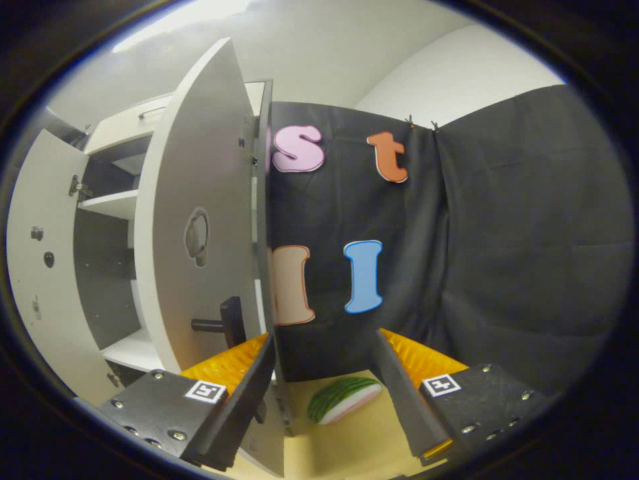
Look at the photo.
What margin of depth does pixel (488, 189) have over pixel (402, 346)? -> Roughly 55.9 cm
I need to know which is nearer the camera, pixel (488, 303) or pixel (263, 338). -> Pixel (263, 338)
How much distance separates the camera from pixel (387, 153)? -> Roughly 84.0 cm
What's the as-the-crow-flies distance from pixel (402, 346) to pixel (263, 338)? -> Roughly 9.8 cm
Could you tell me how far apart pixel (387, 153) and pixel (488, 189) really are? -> Roughly 48.5 cm
